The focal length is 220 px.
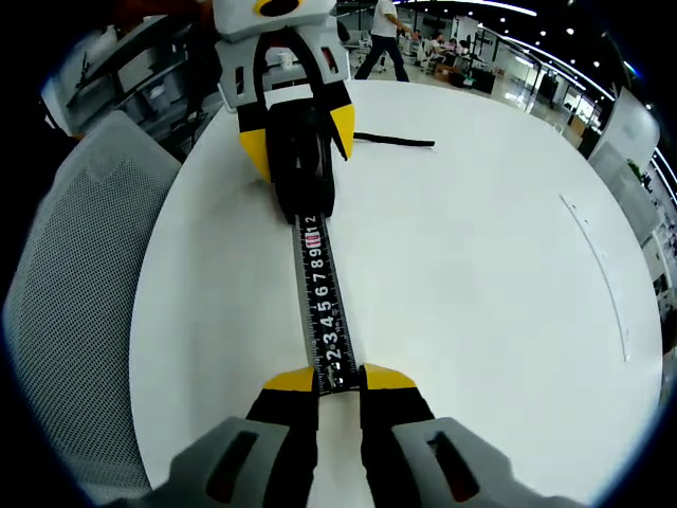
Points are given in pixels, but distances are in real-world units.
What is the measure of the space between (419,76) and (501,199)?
4410 mm

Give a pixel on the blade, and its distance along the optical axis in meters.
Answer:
(319,287), 0.142 meters

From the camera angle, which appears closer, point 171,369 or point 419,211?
point 171,369

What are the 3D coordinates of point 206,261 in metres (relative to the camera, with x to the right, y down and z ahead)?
(-0.116, 0.000, 0.166)

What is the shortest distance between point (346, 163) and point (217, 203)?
5.63 inches

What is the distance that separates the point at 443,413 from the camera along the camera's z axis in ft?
0.358

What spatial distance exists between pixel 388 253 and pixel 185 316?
6.65 inches

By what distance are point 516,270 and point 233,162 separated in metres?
0.333

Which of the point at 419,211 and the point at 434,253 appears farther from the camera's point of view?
the point at 419,211

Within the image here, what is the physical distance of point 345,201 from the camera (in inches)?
7.66

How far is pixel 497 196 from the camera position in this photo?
0.205 m

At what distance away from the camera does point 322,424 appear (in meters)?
0.109

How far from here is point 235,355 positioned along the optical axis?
13.0 centimetres

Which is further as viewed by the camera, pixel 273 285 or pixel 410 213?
pixel 410 213

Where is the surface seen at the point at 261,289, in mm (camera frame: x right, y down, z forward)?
(-58, 20, 154)

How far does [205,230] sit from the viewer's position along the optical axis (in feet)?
0.603

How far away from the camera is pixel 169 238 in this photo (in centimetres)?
18.1

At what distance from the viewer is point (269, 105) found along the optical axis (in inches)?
13.42
